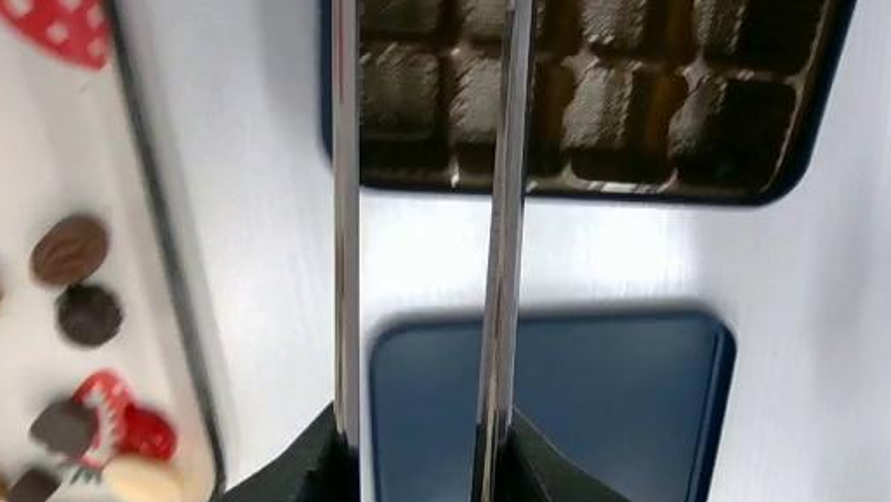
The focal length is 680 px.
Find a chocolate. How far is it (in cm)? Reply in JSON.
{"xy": [89, 311], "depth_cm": 29.8}
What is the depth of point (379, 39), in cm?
27.2
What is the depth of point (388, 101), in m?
0.28
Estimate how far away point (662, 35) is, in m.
0.25
